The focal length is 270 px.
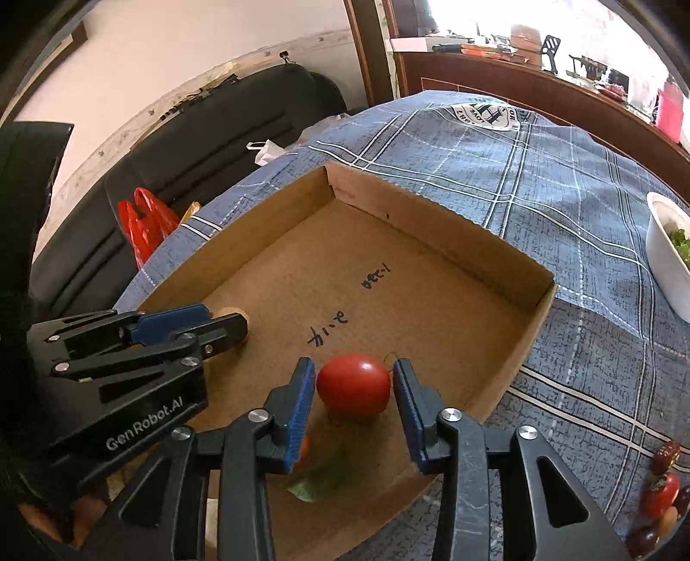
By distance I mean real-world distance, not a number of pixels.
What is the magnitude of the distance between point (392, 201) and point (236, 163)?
904 millimetres

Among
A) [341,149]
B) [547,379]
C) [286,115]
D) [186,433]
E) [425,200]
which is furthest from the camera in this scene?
[286,115]

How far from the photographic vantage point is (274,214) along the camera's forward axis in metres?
0.209

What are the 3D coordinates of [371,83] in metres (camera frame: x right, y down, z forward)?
(0.095, -1.017, 0.960)

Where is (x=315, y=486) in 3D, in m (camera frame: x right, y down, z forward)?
(-0.018, 0.095, 0.108)

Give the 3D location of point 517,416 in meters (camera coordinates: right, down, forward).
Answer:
(0.087, 0.063, 0.110)

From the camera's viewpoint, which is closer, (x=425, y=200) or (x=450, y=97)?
(x=425, y=200)

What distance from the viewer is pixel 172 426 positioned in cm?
6.2

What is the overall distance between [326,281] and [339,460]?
0.114m

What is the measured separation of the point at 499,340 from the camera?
134mm

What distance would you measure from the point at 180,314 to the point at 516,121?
1.592ft

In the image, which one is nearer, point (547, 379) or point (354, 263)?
point (547, 379)

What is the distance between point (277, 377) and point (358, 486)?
77 millimetres

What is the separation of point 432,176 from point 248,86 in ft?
3.244

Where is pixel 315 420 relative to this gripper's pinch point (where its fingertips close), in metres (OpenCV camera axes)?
(-0.020, 0.029, 0.000)

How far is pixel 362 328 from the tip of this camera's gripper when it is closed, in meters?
0.033

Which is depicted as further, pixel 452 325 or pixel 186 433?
pixel 452 325

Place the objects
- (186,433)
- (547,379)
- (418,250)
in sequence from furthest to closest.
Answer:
(418,250)
(547,379)
(186,433)

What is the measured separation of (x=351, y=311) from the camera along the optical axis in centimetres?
16.4

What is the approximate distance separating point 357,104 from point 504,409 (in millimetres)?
1422

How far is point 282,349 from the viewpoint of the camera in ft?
0.519

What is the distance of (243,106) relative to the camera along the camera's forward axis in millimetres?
763

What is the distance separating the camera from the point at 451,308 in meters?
0.152

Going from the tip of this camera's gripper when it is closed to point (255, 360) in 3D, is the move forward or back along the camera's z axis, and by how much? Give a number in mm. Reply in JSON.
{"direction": "forward", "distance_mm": 28}

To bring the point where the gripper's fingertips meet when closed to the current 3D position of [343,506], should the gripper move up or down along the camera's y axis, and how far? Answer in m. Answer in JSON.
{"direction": "down", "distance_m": 0.066}

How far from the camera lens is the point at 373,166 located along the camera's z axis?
259 millimetres

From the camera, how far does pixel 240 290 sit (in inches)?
7.68
